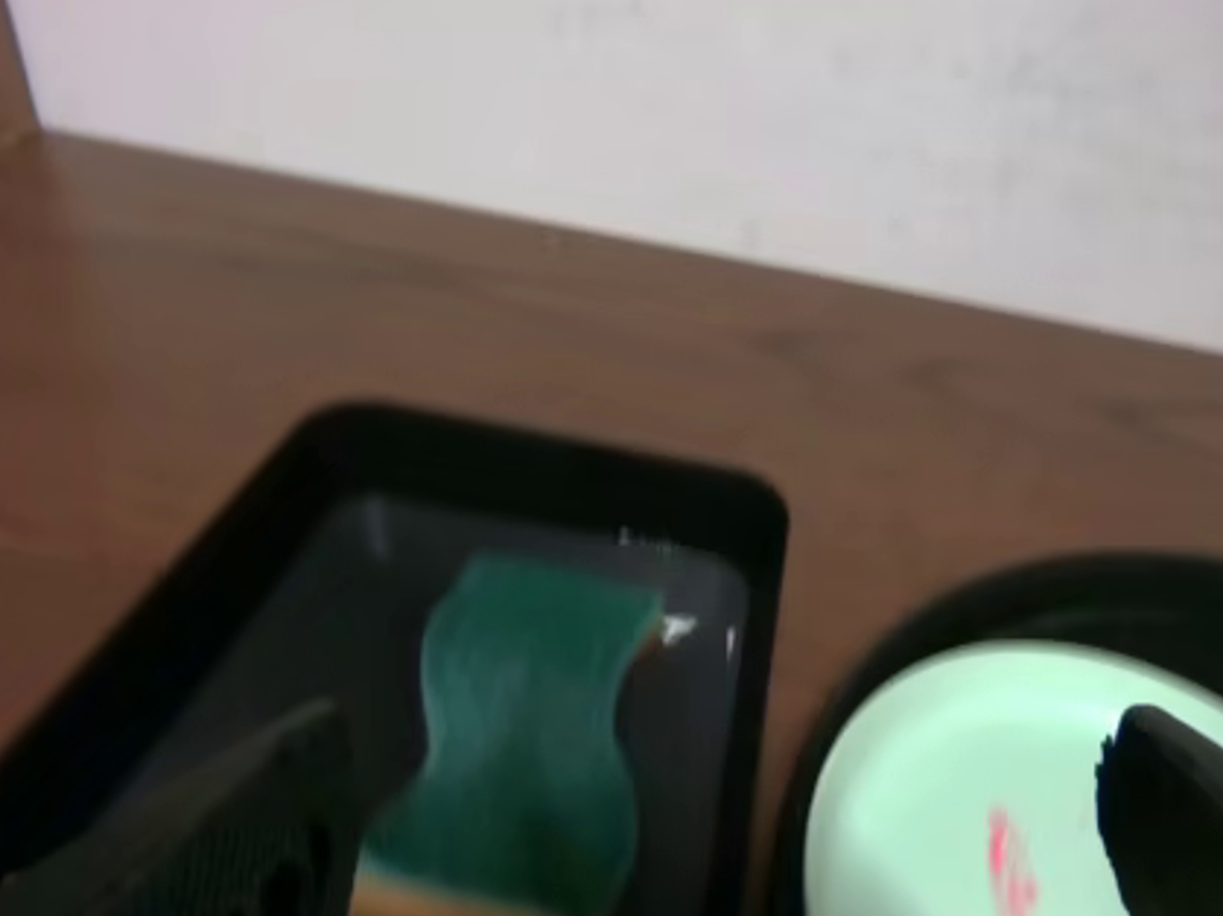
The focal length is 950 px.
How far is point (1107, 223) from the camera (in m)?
0.569
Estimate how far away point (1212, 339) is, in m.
0.601
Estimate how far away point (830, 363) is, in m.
0.526
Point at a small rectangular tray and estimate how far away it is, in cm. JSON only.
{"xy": [392, 491], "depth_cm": 38.3}
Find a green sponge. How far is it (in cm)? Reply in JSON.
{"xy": [497, 859], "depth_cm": 24.0}
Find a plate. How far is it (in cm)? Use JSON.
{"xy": [950, 829], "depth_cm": 29.0}
